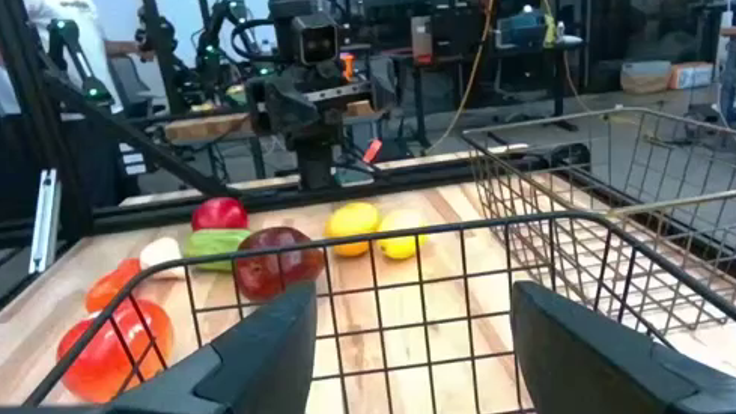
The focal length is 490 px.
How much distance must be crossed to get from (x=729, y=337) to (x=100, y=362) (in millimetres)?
455

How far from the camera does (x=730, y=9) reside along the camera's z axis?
10.381 feet

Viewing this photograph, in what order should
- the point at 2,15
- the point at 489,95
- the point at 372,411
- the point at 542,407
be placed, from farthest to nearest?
the point at 489,95
the point at 2,15
the point at 372,411
the point at 542,407

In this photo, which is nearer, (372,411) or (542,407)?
(542,407)

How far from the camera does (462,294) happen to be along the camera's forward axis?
45.9cm

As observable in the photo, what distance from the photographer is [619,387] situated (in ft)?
0.22

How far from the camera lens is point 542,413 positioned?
9.1 cm

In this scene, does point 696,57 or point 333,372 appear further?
point 696,57

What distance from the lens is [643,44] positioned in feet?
13.47

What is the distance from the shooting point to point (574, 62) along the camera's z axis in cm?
414.2

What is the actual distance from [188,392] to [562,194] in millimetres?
675

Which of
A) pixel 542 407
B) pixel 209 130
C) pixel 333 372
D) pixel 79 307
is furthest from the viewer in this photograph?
pixel 209 130

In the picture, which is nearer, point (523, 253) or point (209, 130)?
point (523, 253)

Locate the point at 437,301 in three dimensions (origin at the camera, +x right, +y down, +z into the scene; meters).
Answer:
(0.064, 0.088, 0.453)

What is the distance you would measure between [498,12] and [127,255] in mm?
3796

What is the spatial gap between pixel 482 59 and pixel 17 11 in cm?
360.7

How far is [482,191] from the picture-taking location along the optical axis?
27.86 inches

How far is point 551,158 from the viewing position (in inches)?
30.21

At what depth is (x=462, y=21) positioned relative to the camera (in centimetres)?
370.0

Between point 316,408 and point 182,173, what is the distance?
1.578ft

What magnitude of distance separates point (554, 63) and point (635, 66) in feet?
2.78

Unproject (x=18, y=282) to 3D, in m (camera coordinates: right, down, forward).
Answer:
(-0.424, 0.092, 0.601)

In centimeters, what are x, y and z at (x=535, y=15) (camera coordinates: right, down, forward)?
(126.1, -144.0, 371.1)
